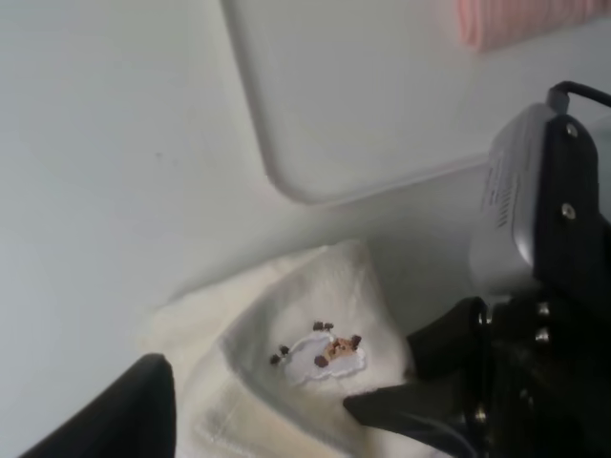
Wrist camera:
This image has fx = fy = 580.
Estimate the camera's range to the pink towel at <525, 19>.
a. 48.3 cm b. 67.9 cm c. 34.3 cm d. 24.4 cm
c
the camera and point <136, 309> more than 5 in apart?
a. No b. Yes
b
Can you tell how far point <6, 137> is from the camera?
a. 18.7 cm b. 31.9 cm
b
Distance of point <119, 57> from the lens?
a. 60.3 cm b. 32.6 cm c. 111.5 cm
b
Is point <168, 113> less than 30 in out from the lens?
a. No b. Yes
b
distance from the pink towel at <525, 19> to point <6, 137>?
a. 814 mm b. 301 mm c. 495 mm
b
